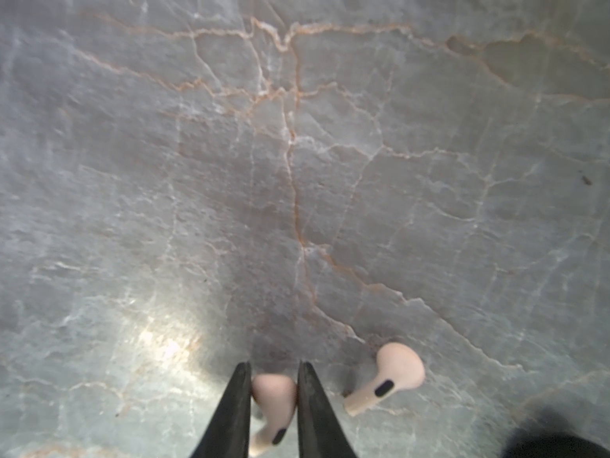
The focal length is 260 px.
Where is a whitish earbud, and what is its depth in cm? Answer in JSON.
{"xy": [275, 389], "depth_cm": 8.8}
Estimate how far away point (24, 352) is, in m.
0.100
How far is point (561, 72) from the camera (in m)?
0.090
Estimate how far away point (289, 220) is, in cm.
9.5
